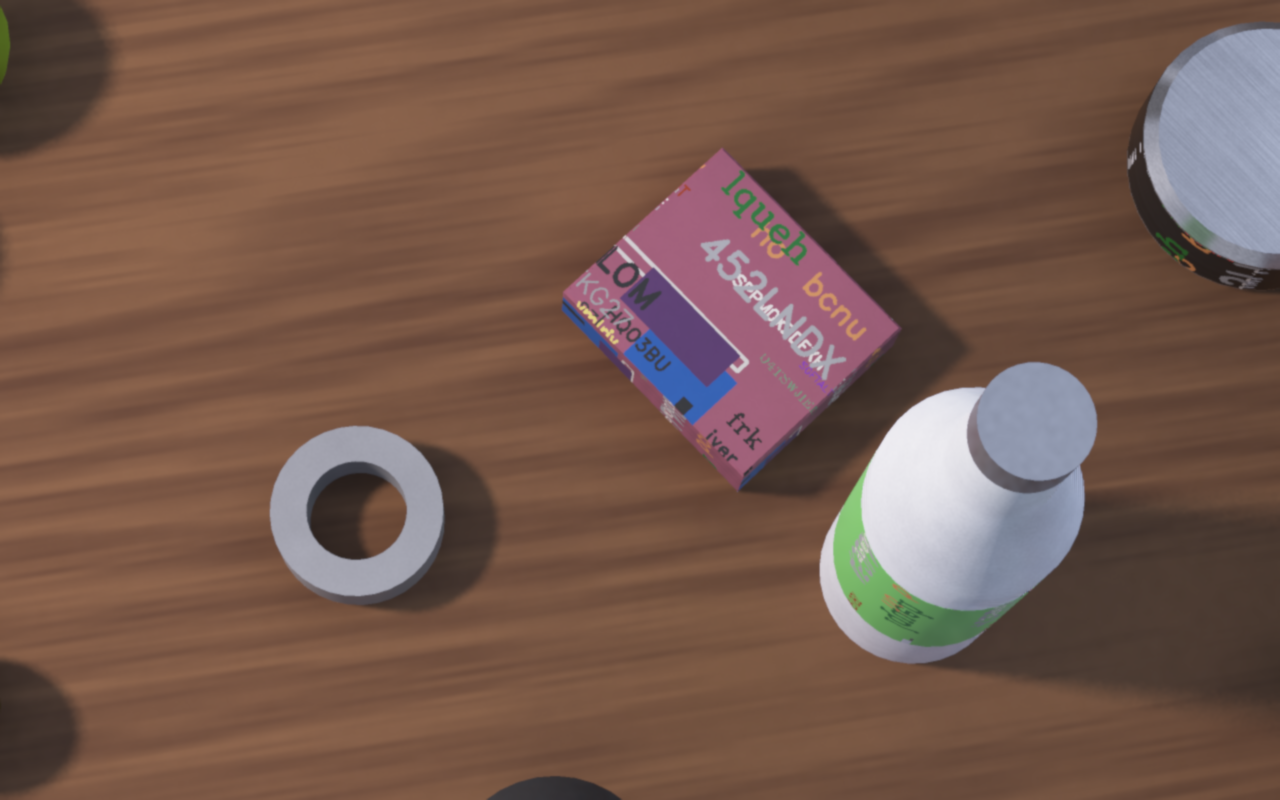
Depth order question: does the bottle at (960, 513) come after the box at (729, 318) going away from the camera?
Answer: Nope
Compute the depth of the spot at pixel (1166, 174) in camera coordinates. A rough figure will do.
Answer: 935 millimeters
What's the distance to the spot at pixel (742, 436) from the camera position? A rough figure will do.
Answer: 920 millimeters
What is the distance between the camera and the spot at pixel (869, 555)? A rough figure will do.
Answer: 829 millimeters
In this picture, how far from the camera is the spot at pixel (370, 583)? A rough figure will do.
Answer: 911 millimeters
